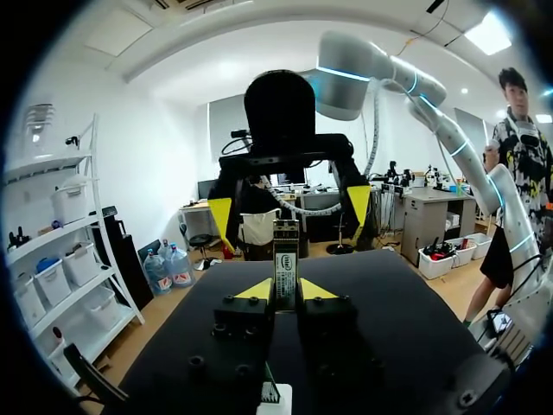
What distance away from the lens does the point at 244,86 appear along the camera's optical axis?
2.53 meters

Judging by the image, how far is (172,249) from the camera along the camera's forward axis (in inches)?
65.66

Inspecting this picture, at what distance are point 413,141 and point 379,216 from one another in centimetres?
154.9

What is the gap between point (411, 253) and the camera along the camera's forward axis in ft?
5.41

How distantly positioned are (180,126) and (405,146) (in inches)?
152.68

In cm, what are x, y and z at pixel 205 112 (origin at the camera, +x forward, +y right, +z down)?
(283.6, -150.6, -186.3)

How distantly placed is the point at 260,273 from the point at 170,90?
10.278ft

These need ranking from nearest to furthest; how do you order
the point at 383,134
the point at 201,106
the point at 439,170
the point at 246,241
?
1. the point at 246,241
2. the point at 439,170
3. the point at 383,134
4. the point at 201,106

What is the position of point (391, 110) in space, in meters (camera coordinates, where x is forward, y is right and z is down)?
(2.416, 1.870, -1.771)

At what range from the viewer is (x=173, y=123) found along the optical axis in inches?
89.54

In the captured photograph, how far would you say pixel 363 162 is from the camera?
276.4cm

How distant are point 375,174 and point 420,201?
0.98 m

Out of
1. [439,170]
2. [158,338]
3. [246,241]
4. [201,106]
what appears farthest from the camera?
[201,106]

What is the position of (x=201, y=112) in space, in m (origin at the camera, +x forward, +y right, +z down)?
(2.838, -1.585, -1.880)

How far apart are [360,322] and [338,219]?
191.4 centimetres

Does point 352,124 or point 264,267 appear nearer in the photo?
point 264,267

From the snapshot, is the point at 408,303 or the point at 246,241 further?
the point at 246,241

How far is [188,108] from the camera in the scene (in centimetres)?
262.3

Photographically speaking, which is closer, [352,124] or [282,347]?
[282,347]

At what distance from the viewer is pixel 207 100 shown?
268.6 centimetres

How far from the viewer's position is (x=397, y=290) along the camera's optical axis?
37.0 cm

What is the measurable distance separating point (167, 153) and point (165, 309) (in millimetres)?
2138

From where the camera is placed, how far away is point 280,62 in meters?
2.07
